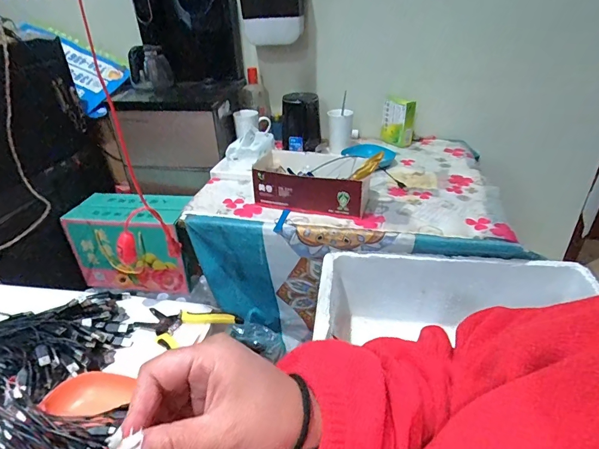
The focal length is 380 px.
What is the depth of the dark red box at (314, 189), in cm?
88.7
